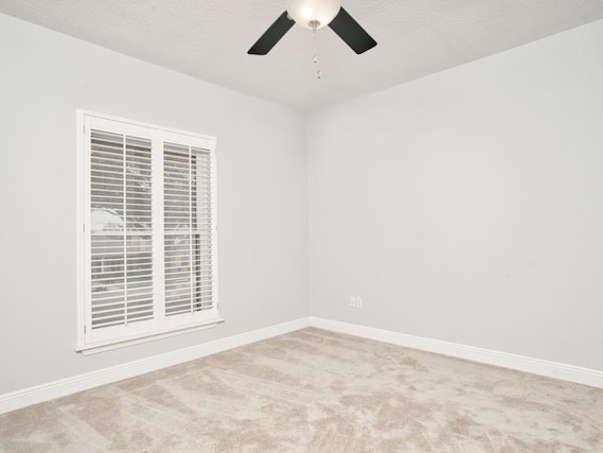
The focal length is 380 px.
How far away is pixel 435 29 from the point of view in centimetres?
293

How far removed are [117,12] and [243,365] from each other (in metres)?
2.98

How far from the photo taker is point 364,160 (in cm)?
435

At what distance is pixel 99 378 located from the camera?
118 inches

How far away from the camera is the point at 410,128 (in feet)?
13.0

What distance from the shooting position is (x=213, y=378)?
3.14m

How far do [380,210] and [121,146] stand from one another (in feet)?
8.72

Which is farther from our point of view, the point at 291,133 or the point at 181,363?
the point at 291,133

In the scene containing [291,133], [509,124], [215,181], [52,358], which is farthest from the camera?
[291,133]

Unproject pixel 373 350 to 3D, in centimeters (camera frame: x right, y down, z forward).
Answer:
(72, 125, 380)

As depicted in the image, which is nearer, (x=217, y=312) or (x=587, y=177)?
(x=587, y=177)

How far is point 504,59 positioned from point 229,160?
276 cm

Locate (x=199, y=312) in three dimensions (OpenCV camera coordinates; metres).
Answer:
(-1.00, 0.85, 3.72)

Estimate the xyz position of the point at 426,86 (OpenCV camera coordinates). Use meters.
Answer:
(1.27, -1.42, 3.83)

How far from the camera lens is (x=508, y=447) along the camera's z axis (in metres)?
2.08

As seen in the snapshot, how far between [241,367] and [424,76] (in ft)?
10.9

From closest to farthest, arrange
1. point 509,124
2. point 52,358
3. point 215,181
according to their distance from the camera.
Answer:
1. point 52,358
2. point 509,124
3. point 215,181

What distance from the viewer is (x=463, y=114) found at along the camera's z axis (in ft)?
11.8

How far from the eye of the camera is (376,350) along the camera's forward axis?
149 inches

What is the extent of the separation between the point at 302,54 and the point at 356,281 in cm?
249

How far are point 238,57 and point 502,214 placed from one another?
2709 mm

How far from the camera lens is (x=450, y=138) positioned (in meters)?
3.66
